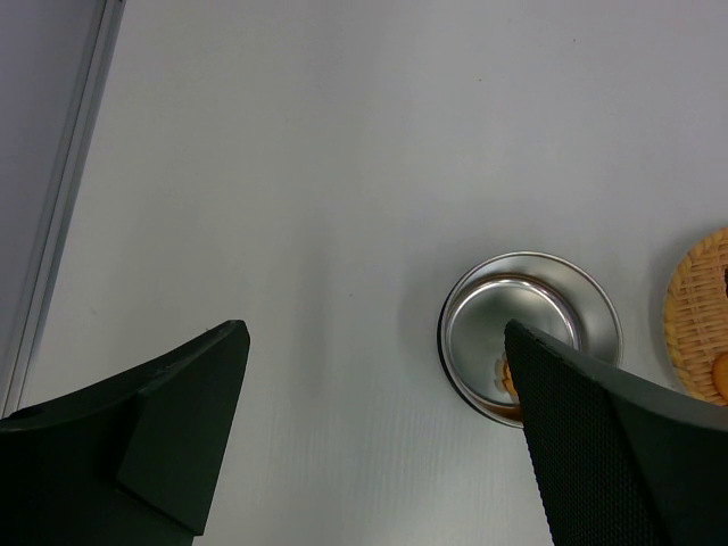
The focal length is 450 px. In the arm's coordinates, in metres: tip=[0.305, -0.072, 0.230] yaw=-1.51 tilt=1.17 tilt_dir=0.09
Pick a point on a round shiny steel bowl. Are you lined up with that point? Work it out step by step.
Round shiny steel bowl: at (542, 290)
Where the gripper would land, going straight down: (390, 375)
Error right in the picture ~ 0.120 m
Error up in the picture ~ 0.064 m
Picture right, in the arm's axes = (cos(yaw), sin(yaw)) = (cos(-1.51), sin(-1.51)) = (0.061, -0.998)
Picture up, in the arm's axes = (-sin(yaw), cos(yaw)) = (0.998, 0.061)
Move = error right * picture right + error up * picture up = 0.120 * (0.061, -0.998) + 0.064 * (0.998, 0.061) = (0.071, -0.116) m
Goal = tip + move = (0.305, -0.072) + (0.071, -0.116) = (0.376, -0.188) m
Length of the move = sqrt(0.071**2 + (-0.116)**2) = 0.136 m
Lined up (within 0.02 m)? 0.136 >= 0.02, so no
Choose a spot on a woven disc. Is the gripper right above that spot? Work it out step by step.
Woven disc: at (696, 304)
Where the gripper would land, going straight down: (390, 375)
Error right in the picture ~ 0.232 m
Error up in the picture ~ 0.050 m
Picture right, in the arm's axes = (cos(yaw), sin(yaw)) = (cos(-1.51), sin(-1.51)) = (0.061, -0.998)
Picture up, in the arm's axes = (-sin(yaw), cos(yaw)) = (0.998, 0.061)
Move = error right * picture right + error up * picture up = 0.232 * (0.061, -0.998) + 0.050 * (0.998, 0.061) = (0.064, -0.228) m
Goal = tip + move = (0.305, -0.072) + (0.064, -0.228) = (0.369, -0.300) m
Length of the move = sqrt(0.064**2 + (-0.228)**2) = 0.237 m
Lined up (within 0.02 m)? 0.237 >= 0.02, so no
